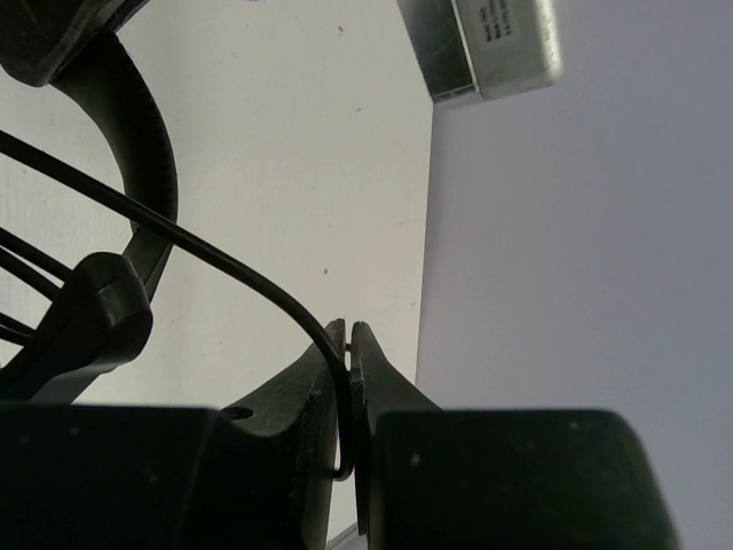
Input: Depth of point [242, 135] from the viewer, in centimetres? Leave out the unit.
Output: 44.1
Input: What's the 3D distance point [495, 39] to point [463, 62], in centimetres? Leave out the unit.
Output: 0.6
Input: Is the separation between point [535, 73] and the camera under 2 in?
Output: No
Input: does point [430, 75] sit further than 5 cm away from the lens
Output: Yes
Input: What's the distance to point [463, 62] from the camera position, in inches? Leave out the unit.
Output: 3.1
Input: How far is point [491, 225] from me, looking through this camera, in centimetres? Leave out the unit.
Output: 64.9
